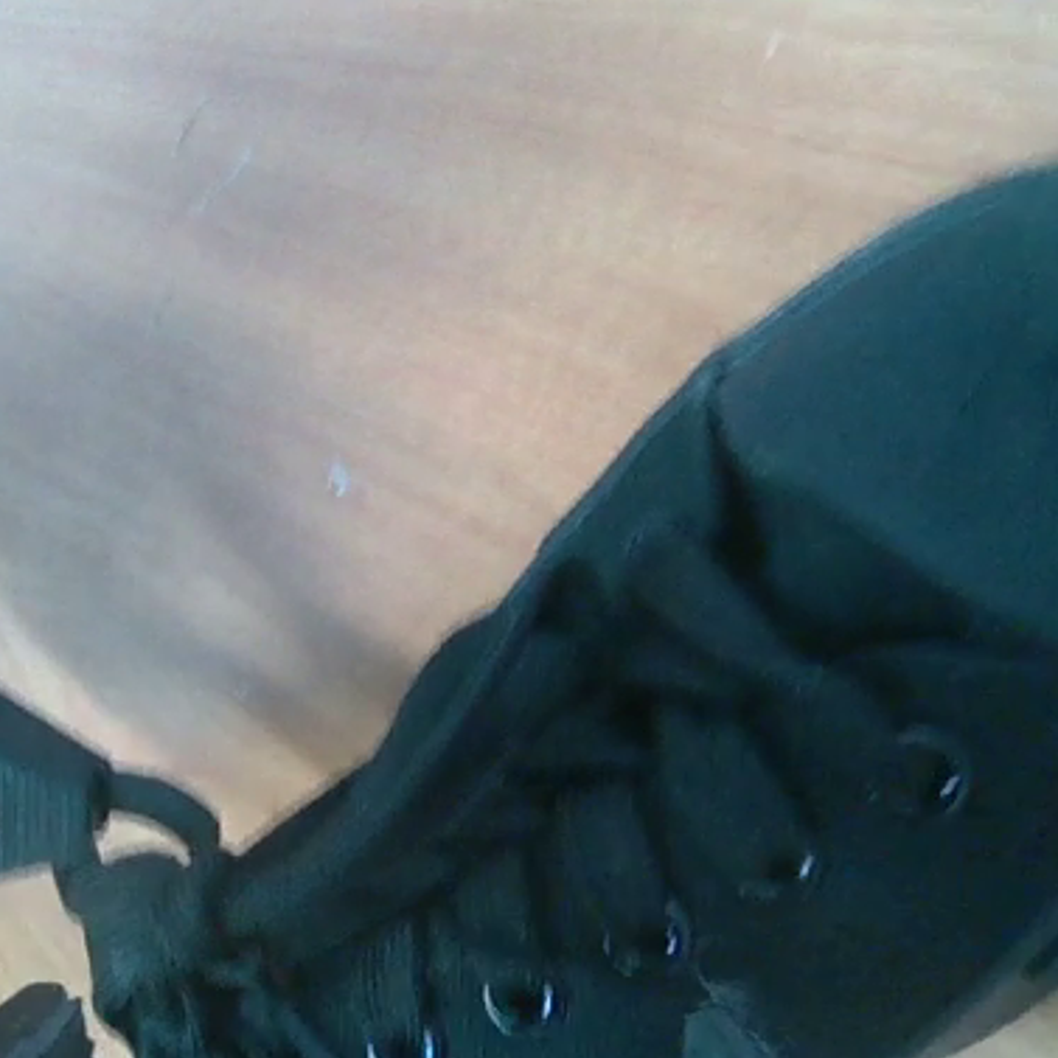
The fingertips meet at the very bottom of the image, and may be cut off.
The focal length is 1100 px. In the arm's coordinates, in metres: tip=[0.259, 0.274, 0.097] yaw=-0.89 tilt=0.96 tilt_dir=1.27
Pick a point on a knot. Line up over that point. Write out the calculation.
Knot: at (152, 910)
Going straight down, the gripper lands at: (591, 1032)
Offset right in the image ~ -0.058 m
Offset up in the image ~ 0.015 m
Image right, in the arm's axes = (cos(yaw), sin(yaw)) = (cos(-0.89), sin(-0.89)) = (0.629, -0.777)
Image up, in the arm's axes = (-sin(yaw), cos(yaw)) = (0.777, 0.629)
Move = offset right * image right + offset up * image up = -0.058 * (0.629, -0.777) + 0.015 * (0.777, 0.629) = (-0.025, 0.055) m
Goal = tip + move = (0.259, 0.274) + (-0.025, 0.055) = (0.234, 0.329) m
Distance to move = sqrt((-0.025)**2 + 0.055**2) = 0.060 m
Lined up already (within 0.02 m)? 0.060 >= 0.02, so no
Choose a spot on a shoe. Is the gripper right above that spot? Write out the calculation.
Shoe: at (935, 543)
Going straight down, the gripper lands at: (591, 1032)
Offset right in the image ~ 0.042 m
Offset up in the image ~ 0.050 m
Image right, in the arm's axes = (cos(yaw), sin(yaw)) = (cos(-0.89), sin(-0.89)) = (0.629, -0.777)
Image up, in the arm's axes = (-sin(yaw), cos(yaw)) = (0.777, 0.629)
Move = offset right * image right + offset up * image up = 0.042 * (0.629, -0.777) + 0.050 * (0.777, 0.629) = (0.065, -0.001) m
Goal = tip + move = (0.259, 0.274) + (0.065, -0.001) = (0.324, 0.273) m
Distance to move = sqrt(0.065**2 + (-0.001)**2) = 0.065 m
Lined up (within 0.02 m)? 0.065 >= 0.02, so no
